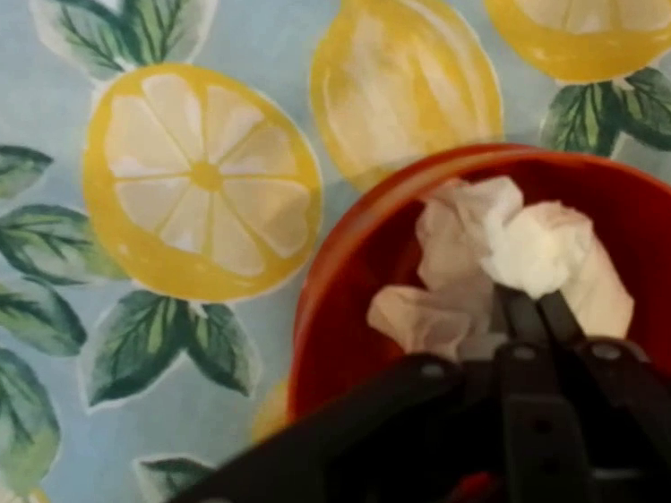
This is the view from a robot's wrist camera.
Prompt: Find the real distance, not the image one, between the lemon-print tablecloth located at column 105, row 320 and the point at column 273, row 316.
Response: 0.055 metres

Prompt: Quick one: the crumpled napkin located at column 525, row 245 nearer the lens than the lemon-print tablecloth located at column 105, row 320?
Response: yes

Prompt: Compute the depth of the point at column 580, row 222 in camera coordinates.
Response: 0.161 metres

